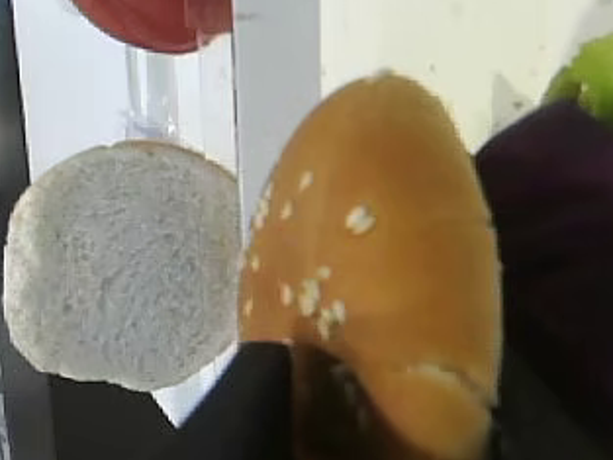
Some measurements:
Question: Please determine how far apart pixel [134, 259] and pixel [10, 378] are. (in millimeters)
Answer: ~599 mm.

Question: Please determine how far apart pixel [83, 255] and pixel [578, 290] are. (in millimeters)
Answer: ~217 mm.

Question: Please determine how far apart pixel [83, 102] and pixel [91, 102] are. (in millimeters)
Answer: ~22 mm.

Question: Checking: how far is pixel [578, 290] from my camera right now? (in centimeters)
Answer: ~12.7 cm.

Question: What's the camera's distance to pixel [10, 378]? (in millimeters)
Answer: ~874 mm.

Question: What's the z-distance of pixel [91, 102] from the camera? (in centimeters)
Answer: ~54.2 cm.

